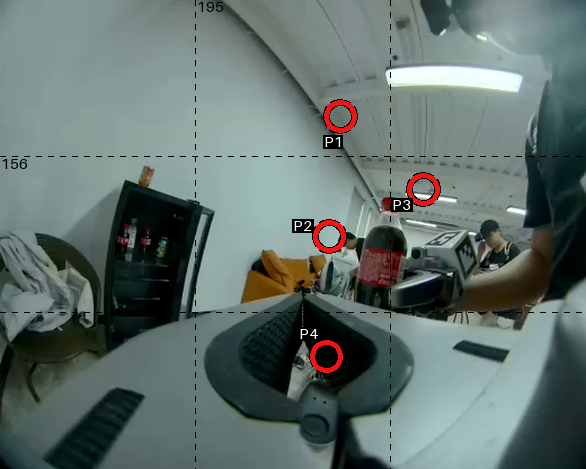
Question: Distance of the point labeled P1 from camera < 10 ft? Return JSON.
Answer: {"estimate": true}

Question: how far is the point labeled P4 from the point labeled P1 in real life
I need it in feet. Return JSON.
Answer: {"estimate_ft": 9.2}

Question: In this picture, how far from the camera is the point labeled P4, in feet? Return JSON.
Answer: {"estimate_ft": 0.3}

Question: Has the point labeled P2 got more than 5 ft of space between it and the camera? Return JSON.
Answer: {"estimate": true}

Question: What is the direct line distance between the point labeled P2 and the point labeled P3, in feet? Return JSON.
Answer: {"estimate_ft": 8.8}

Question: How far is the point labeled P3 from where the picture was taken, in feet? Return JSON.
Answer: {"estimate_ft": 11.0}

